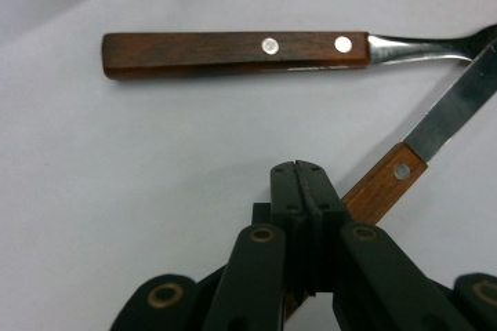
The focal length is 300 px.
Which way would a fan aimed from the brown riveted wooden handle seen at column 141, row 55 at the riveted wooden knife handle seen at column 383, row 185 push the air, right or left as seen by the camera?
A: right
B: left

A: right

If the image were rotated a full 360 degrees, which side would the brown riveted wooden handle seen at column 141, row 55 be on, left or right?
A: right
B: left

B: left

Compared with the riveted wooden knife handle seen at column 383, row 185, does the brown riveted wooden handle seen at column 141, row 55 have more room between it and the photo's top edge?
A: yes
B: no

B: no

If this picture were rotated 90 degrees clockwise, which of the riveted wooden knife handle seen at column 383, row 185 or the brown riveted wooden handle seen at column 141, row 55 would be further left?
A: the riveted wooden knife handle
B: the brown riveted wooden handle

A: the riveted wooden knife handle

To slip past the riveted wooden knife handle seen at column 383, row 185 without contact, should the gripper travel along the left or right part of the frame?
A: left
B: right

A: left

